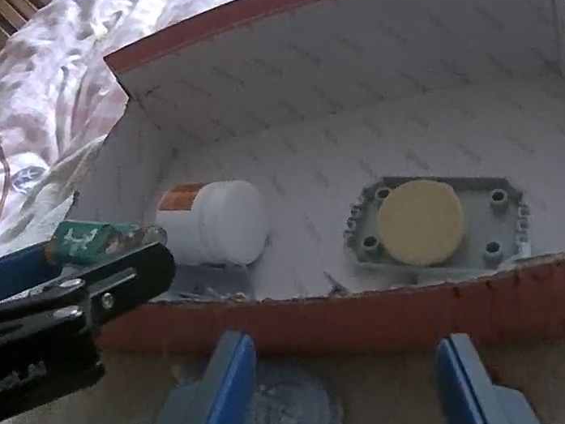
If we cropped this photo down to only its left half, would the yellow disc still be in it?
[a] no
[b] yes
a
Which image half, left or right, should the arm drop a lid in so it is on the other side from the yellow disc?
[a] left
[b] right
a
